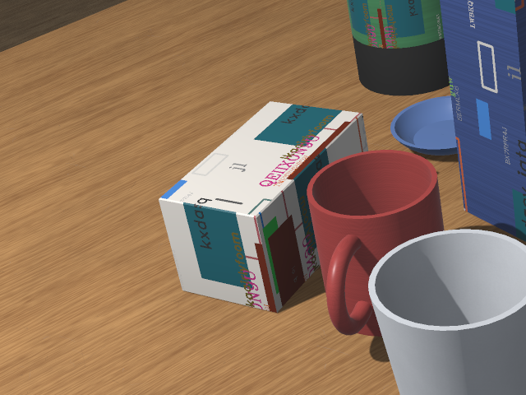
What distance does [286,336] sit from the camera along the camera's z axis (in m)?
0.710

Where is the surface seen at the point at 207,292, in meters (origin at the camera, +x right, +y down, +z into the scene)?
(-0.034, 0.058, 0.756)

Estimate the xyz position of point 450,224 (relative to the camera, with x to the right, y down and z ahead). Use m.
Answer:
(0.119, 0.017, 0.779)

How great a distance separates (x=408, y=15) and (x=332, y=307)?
32.9 cm

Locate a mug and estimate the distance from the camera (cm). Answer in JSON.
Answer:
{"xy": [371, 234], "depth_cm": 65.9}

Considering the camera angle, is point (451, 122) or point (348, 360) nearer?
point (348, 360)

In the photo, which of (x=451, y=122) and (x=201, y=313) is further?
(x=451, y=122)

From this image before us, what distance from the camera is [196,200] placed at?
0.724 m

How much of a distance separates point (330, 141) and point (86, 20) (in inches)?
20.09

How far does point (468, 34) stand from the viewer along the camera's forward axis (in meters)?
0.706

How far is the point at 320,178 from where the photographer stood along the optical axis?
703 millimetres

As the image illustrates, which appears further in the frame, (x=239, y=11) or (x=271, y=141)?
(x=239, y=11)

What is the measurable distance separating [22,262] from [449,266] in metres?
0.354

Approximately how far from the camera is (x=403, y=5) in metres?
0.901

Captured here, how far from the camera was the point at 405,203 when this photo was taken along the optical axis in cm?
72.4

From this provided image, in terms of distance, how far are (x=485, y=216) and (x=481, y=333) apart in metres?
0.262

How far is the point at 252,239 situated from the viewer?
2.322 ft

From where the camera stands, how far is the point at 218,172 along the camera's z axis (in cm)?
74.8
